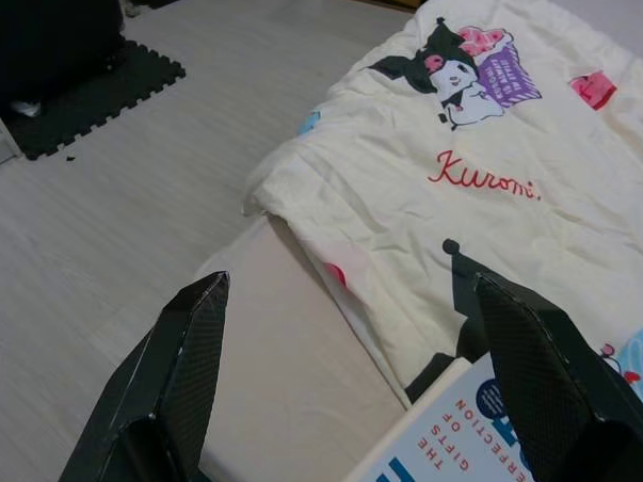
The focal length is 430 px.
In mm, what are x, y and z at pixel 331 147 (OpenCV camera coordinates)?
(12, -114, 544)

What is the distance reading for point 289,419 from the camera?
0.40 metres

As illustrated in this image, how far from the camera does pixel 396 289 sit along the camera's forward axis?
0.44m

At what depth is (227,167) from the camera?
1.11m

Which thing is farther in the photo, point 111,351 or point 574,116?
point 111,351

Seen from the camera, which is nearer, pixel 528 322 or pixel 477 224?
pixel 528 322

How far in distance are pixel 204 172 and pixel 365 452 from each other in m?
0.86

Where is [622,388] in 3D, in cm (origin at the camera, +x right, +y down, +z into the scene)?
(4.7, 2.3, 7.1)

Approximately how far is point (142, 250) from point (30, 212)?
0.29 m

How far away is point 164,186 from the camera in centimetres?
106.0

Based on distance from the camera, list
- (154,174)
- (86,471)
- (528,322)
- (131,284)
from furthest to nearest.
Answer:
1. (154,174)
2. (131,284)
3. (528,322)
4. (86,471)

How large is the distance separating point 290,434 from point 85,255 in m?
0.73

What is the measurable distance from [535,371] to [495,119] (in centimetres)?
55.9

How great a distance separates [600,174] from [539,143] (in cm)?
7.8

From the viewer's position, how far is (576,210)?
500mm

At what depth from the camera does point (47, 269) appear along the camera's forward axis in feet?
2.98

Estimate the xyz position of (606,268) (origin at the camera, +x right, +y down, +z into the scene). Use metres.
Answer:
(0.289, 0.028, 0.455)

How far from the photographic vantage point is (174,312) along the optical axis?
8.6cm

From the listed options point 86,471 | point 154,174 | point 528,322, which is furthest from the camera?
point 154,174

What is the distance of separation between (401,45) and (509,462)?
59.2 centimetres

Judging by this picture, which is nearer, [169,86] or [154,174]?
[154,174]

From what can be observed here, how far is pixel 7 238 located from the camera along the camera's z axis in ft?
3.12

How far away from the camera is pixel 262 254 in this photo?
19.78 inches
